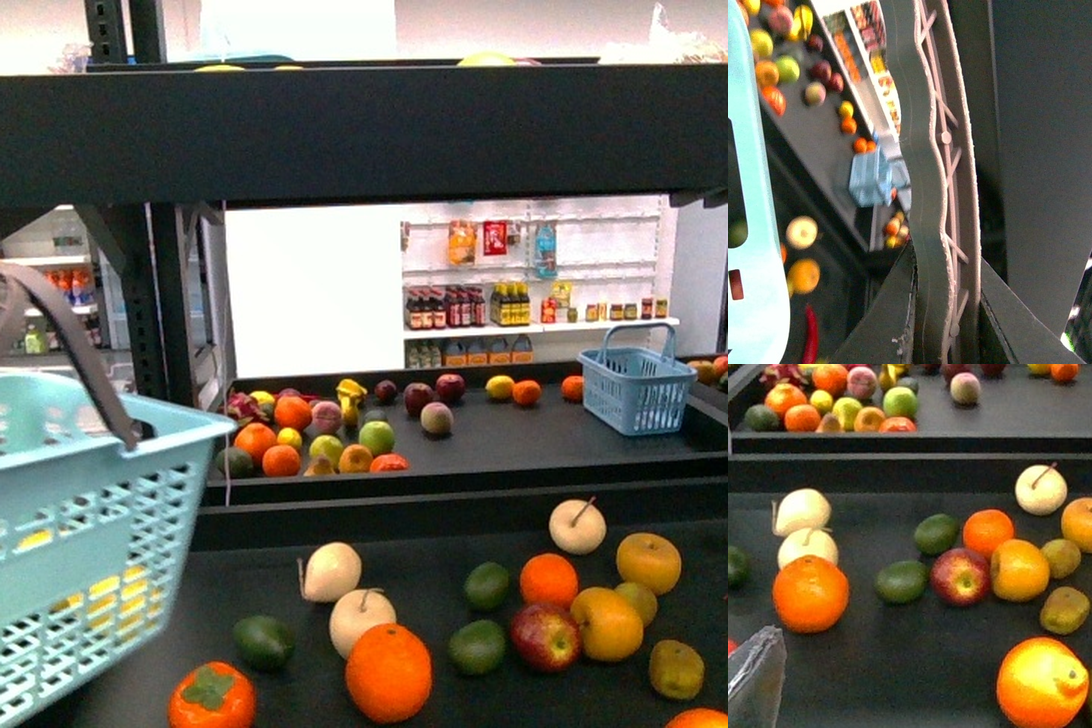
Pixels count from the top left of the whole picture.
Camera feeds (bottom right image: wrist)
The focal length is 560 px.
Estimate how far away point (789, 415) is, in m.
1.263
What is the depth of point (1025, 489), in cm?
95.9
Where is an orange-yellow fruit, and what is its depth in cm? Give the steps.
Position in the image: (1042, 683)
Edge pixels: (1007, 652), (1073, 719)
Size in the image = √((1073 - 1007)² + (719 - 652)²) = 94 px
Real size ≈ 9.3 cm
Depth = focal length × real size / size in the image = 560 × 9.3 / 94 = 55.4 cm
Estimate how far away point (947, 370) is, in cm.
166.5
